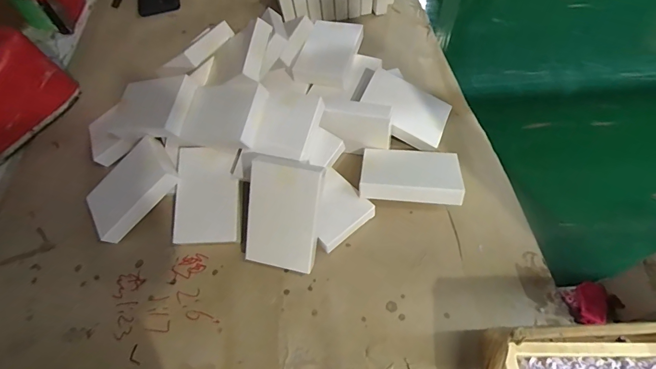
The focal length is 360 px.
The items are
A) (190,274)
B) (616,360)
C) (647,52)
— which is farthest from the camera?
(647,52)

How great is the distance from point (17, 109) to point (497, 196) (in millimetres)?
654

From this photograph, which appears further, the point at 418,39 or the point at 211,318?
the point at 418,39

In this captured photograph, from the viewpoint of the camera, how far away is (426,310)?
1.179ft

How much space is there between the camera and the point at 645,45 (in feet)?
1.872

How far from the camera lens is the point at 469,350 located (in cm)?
33.6

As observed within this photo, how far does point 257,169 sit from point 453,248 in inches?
8.80

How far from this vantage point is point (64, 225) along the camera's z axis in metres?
0.459

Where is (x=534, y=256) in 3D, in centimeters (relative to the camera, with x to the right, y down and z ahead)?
(21.5, 7.5, 38.0)

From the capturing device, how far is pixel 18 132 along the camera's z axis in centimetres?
53.6

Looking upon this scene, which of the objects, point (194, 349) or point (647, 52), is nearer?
point (194, 349)

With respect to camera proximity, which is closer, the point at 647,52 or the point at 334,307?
the point at 334,307

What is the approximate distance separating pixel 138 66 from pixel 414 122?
559 millimetres

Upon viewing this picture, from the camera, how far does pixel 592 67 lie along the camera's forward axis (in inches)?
21.83

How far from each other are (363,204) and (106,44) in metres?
0.580

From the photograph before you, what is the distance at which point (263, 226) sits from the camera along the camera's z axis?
0.376 m

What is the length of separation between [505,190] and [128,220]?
434 mm

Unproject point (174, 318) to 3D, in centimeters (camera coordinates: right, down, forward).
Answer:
(-15.8, 13.8, 37.5)

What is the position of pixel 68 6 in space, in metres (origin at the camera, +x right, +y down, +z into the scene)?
(-0.500, -0.343, 0.702)

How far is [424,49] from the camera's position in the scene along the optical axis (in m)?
0.583

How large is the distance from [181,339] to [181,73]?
29.7 centimetres

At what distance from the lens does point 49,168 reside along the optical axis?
508mm

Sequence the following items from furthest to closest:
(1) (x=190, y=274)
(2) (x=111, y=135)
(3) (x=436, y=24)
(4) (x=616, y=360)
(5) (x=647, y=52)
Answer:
(3) (x=436, y=24)
(5) (x=647, y=52)
(2) (x=111, y=135)
(1) (x=190, y=274)
(4) (x=616, y=360)
